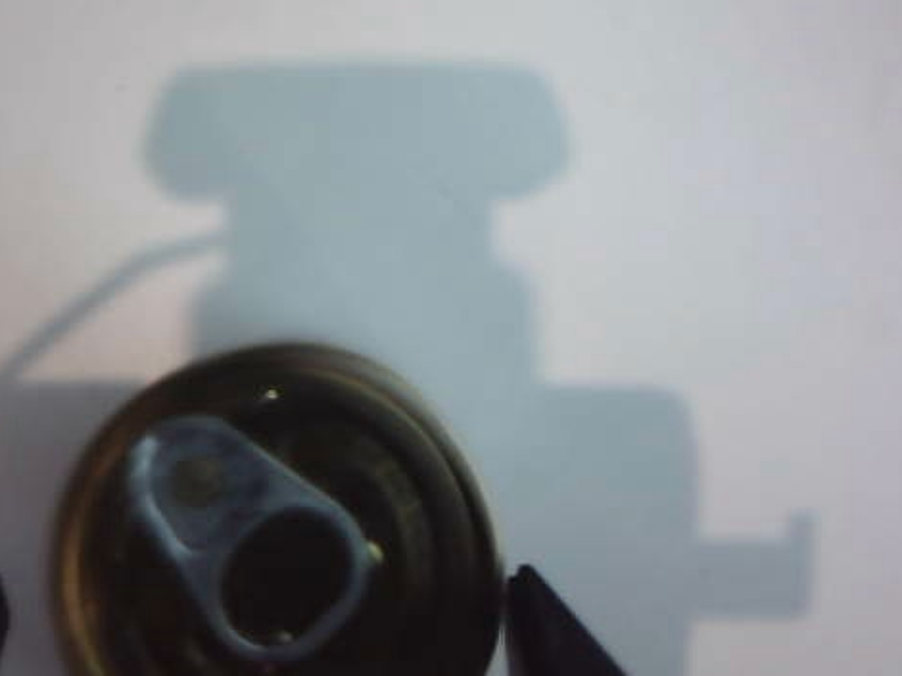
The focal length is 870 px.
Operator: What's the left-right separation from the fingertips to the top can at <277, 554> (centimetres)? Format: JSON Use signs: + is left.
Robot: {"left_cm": -0.1}
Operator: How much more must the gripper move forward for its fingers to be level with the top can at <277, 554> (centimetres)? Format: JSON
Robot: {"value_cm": 1.0}
